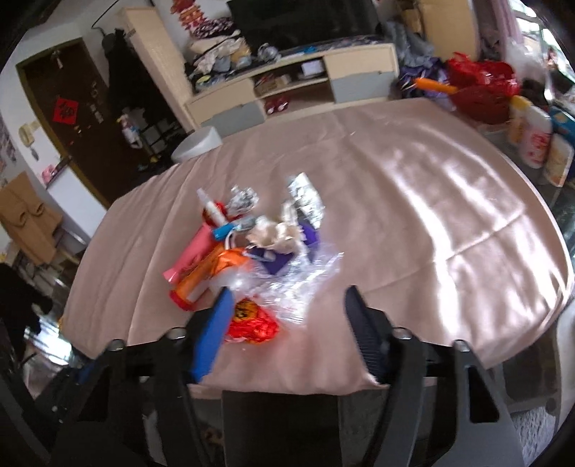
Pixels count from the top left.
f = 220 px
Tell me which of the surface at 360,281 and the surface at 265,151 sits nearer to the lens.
The surface at 360,281
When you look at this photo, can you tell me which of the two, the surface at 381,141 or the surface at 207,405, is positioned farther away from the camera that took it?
The surface at 207,405
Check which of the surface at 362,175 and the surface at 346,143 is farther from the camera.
The surface at 346,143
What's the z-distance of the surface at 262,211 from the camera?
0.306 m
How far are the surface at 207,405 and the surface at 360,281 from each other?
0.611 m
